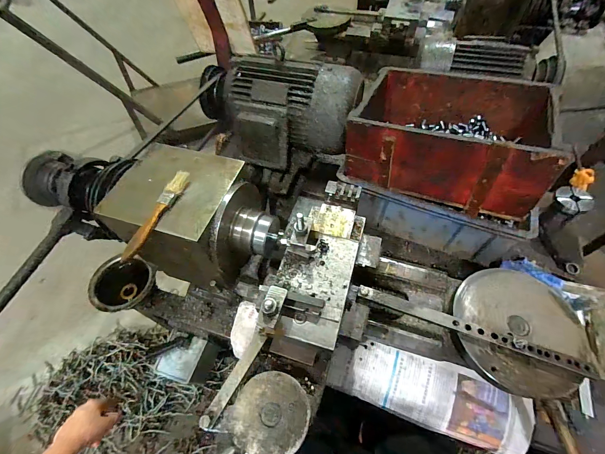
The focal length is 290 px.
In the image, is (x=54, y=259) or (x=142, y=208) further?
(x=54, y=259)

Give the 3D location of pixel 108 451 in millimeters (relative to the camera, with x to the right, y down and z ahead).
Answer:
(-724, 836, 1076)

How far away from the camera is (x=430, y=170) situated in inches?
21.84

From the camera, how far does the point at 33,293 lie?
133.1cm

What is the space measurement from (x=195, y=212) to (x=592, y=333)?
775 mm

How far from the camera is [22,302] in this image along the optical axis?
1288 millimetres

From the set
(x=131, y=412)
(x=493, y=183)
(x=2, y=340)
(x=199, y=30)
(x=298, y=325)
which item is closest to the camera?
(x=298, y=325)

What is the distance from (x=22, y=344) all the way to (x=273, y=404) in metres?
1.60

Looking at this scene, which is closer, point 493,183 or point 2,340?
point 493,183

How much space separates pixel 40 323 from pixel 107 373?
0.57 meters

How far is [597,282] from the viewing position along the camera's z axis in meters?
1.35

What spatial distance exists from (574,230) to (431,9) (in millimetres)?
1646

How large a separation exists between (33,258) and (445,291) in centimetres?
70.6

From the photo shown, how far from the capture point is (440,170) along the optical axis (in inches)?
21.47

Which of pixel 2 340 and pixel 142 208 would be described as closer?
pixel 142 208

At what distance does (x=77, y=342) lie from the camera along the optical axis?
1.32 meters

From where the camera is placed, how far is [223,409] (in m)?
0.38

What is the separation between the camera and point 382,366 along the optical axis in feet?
1.74

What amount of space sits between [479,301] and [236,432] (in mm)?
418

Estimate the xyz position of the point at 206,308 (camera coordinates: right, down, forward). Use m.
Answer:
(-0.215, 0.182, 0.647)

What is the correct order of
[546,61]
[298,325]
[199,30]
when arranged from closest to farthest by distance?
[298,325] → [546,61] → [199,30]

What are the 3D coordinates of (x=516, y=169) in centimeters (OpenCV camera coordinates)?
(35.3, -9.5, 47.5)

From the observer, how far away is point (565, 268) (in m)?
0.64
